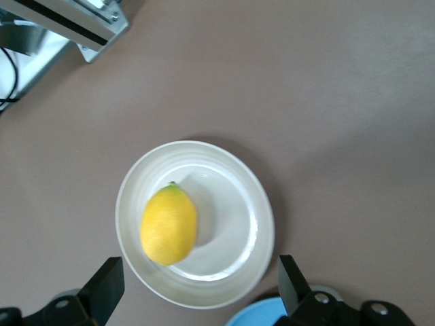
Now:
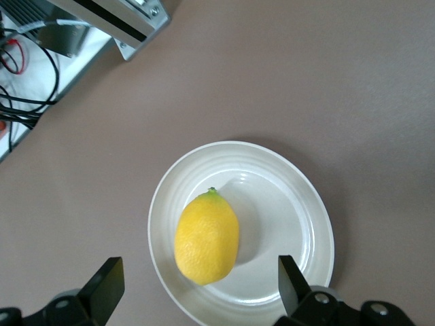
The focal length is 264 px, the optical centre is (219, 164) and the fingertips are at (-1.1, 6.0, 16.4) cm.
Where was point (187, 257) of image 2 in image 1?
[152, 242]
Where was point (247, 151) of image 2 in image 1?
[203, 148]
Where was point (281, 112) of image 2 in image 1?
[231, 114]
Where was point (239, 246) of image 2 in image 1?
[197, 231]
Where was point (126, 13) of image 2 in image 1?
[82, 18]
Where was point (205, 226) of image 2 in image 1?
[167, 216]
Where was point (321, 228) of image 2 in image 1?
[265, 213]
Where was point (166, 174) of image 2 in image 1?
[130, 171]
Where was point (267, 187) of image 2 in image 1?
[221, 179]
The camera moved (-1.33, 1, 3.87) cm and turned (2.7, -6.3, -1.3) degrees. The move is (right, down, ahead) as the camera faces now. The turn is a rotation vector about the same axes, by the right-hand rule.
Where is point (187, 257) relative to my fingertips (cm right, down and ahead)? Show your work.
Same point in image 1: (152, 242)
Lens distortion: small
With the camera's turn undone = (152, 242) rotated by (-2.7, 6.3, 1.3) degrees = (180, 253)
Shift in x = 180 - 187 = -7 px, too small to triangulate
Estimated depth ≈ 23.4 cm
Right of the camera = (x - centre x) · depth / focal length = (187 - 219) · 23.4 / 264 = -2.8 cm
Down from the camera = (y - centre y) · depth / focal length = (257 - 164) · 23.4 / 264 = 8.2 cm
From the fingertips = (right, down, depth) - fingertips = (-2.8, 8.2, 23.4) - (-1.1, 6.0, 16.4) = (-1.7, 2.2, 7.0) cm
If I closed now, would that point be between the fingertips? no
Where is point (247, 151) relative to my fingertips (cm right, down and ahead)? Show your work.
Same point in image 1: (203, 148)
Lens distortion: small
With the camera's turn undone = (203, 148) rotated by (-2.7, 6.3, 1.3) degrees = (232, 160)
Shift in x = 232 - 247 = -15 px
Pixels from centre = 232 - 219 = 13 px
Depth = (focal length · move right - pixels from centre · move ahead) / shift = (264 · (-1.33) - 13 · 3.87) / (-15) = (-351.12 - 50.31) / (-15) = -401.43 / (-15) = 26.8 cm
Right of the camera = (x - centre x) · depth / focal length = (247 - 219) · 26.8 / 264 = 2.8 cm
Down from the camera = (y - centre y) · depth / focal length = (151 - 164) · 26.8 / 264 = -1.3 cm
From the fingertips = (right, down, depth) - fingertips = (2.8, -1.3, 26.8) - (-1.1, 6.0, 16.4) = (3.9, -7.3, 10.4) cm
If I closed now, would that point be between the fingertips? no
